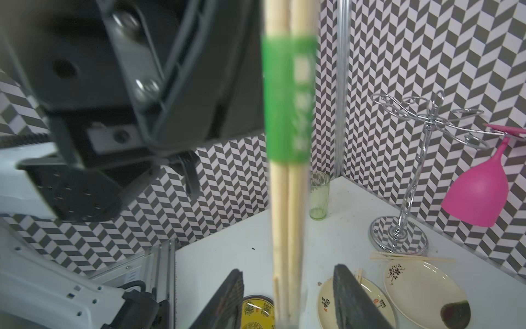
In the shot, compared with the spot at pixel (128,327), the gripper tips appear higher.
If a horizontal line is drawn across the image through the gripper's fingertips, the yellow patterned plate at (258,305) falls below it.
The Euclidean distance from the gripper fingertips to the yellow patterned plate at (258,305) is 39.6 cm.
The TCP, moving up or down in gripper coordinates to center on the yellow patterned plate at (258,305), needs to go 34.8 cm down.
